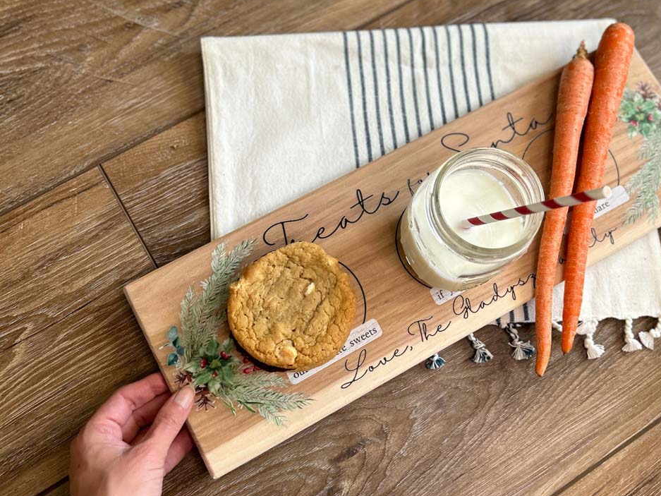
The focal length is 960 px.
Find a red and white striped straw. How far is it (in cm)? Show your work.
Pixel: (542, 205)
Endpoints: (465, 221), (609, 190)
Size in pixels = √((609 - 465)² + (221 - 190)²) = 147 px
Real size ≈ 9.8 cm
Distance = focal length × real size / size in pixels = 960 × 9.8 / 147 = 64.0 cm
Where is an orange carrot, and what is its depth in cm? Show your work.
Pixel: (558, 185)
Endpoints: (537, 373), (582, 41)
Size in pixels = √((582 - 537)² + (373 - 41)²) = 335 px
Real size ≈ 26.7 cm
Distance = focal length × real size / size in pixels = 960 × 26.7 / 335 = 76.5 cm
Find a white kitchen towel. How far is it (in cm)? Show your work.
Pixel: (381, 111)
Endpoints: (204, 63), (656, 232)
Size in pixels = √((656 - 204)² + (232 - 63)²) = 483 px
Real size ≈ 40.9 cm
Distance = focal length × real size / size in pixels = 960 × 40.9 / 483 = 81.3 cm
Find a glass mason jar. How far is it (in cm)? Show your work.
Pixel: (454, 248)
Endpoints: (416, 276), (523, 161)
Size in pixels = √((523 - 416)² + (276 - 161)²) = 157 px
Real size ≈ 11.4 cm
Distance = focal length × real size / size in pixels = 960 × 11.4 / 157 = 69.7 cm
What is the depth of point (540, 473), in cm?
79.0
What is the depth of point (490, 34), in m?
0.83
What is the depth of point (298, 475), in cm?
76.8
